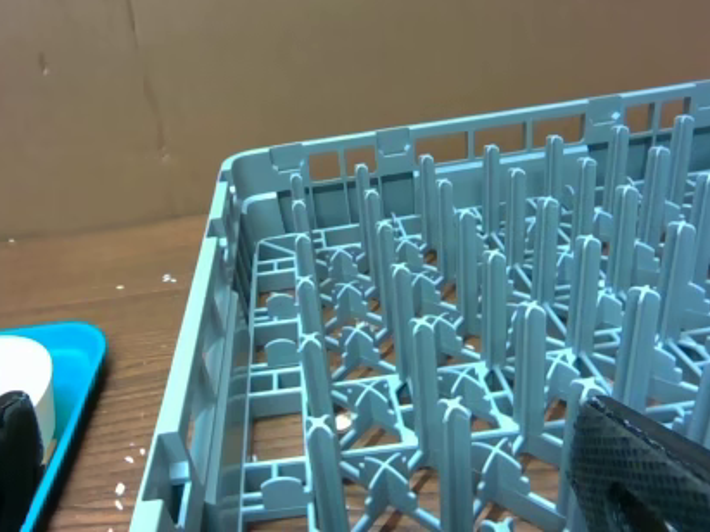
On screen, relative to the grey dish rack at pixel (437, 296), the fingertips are lower.
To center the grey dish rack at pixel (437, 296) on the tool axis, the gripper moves 0.09 m to the right and 0.15 m down.
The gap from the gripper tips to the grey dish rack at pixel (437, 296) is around 0.32 m.
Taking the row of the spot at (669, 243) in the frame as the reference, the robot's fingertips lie below it.
